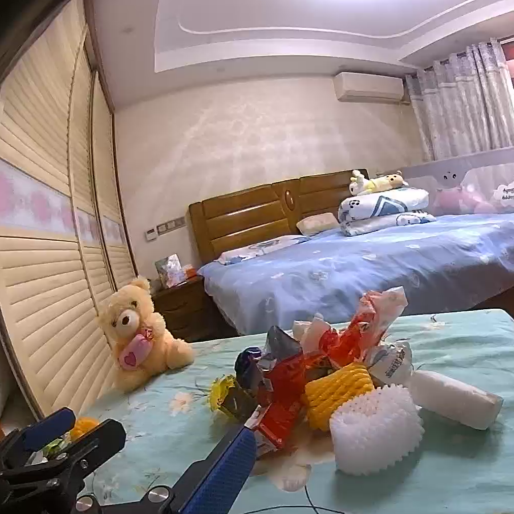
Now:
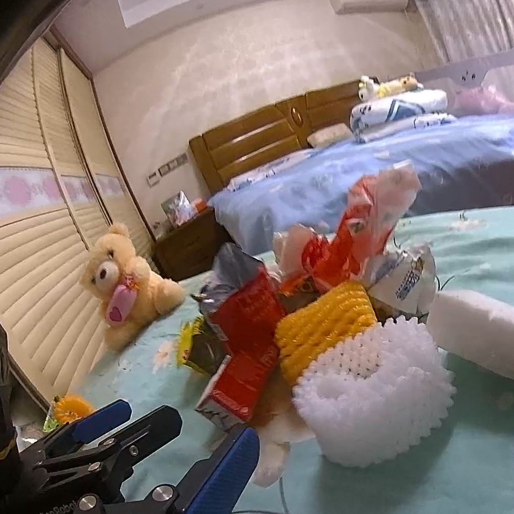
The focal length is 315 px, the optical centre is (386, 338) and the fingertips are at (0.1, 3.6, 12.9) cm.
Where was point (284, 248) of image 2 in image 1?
[305, 334]
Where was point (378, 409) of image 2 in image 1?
[381, 434]
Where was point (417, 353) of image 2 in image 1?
[403, 403]
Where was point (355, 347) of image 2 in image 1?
[363, 400]
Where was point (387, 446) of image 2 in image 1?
[383, 460]
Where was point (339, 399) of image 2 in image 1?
[359, 424]
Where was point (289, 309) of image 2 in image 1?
[311, 377]
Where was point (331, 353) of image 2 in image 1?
[347, 404]
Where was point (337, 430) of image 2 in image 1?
[356, 446]
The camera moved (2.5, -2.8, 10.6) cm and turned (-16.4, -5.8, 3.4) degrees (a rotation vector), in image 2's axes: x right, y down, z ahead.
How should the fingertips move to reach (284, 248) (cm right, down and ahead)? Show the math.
In image 1: (305, 334)
Lens distortion: too large to triangulate
Estimated depth ~ 24.4 cm
Right of the camera ~ -8.4 cm
Down from the camera ~ -7.4 cm
Offset = (right, down, depth) - fingertips = (-8.4, -7.4, 24.4) - (0.1, 3.6, 12.9) = (-8.5, -11.0, 11.5) cm
Is that point where the fingertips would close? no
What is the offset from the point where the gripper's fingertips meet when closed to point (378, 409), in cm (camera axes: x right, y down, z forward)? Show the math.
In image 1: (381, 434)
Lens distortion: small
Without the rotation = (381, 434) rotated by (16.4, 5.8, -3.4) degrees = (416, 340)
Disparity in y = 340 - 409 = -69 px
Pixels from centre = 340 - 338 = 2 px
Depth = (focal length * move down - pixels from centre * move ahead) / disparity = (315 * (-2.8) - 2 * 10.6) / (-69) = (-882 - 21.2) / (-69) = -903.2 / (-69) = 13.1 cm
Right of the camera = (x - centre x) * depth / focal length = (378 - 386) * 13.1 / 315 = -0.3 cm
Down from the camera = (y - centre y) * depth / focal length = (409 - 338) * 13.1 / 315 = 3.0 cm
Offset = (right, down, depth) - fingertips = (-0.3, 3.0, 13.1) - (0.1, 3.6, 12.9) = (-0.4, -0.6, 0.2) cm
Is that point where the fingertips would close? yes
